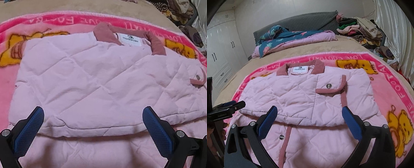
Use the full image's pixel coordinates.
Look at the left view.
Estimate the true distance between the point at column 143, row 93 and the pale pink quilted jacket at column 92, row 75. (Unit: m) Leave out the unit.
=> 0.079
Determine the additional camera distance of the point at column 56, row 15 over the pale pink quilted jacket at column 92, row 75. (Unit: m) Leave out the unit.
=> 0.228
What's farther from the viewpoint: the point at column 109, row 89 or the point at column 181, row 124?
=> point at column 181, row 124
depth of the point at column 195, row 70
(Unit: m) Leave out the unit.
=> 0.245
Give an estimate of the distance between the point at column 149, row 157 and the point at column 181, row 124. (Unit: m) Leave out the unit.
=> 0.106
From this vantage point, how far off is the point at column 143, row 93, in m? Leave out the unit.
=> 0.169
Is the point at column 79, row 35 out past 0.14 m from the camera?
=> Yes.
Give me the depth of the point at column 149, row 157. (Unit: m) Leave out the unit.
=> 0.154
